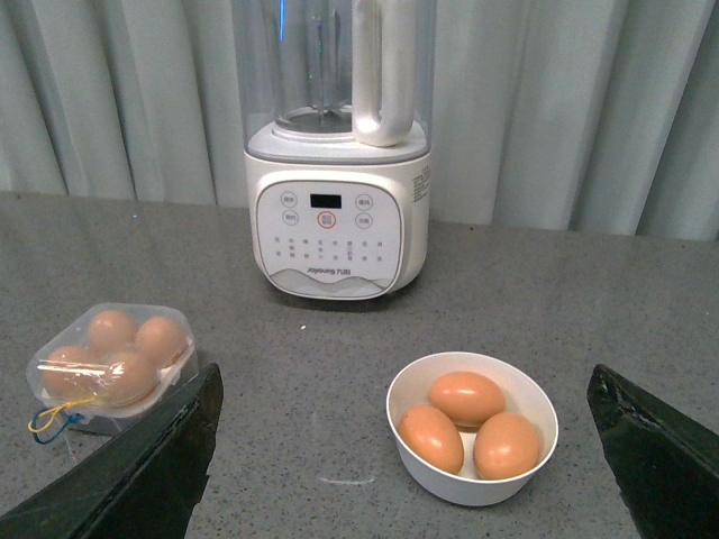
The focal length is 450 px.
Input: how far point (575, 137) from point (156, 45)
Options: 622 millimeters | 1322 millimeters
Output: 622 millimeters
Input: how far point (138, 239) from point (100, 473)
Options: 685 millimeters | 1017 millimeters | 312 millimeters | 462 millimeters
Output: 685 millimeters
Input: how far point (319, 501) from point (226, 165)
Options: 320 millimeters | 586 millimeters
Output: 586 millimeters
Input: Which has the larger depth value, point (226, 165) or point (210, 373)?
Options: point (210, 373) | point (226, 165)
Output: point (226, 165)
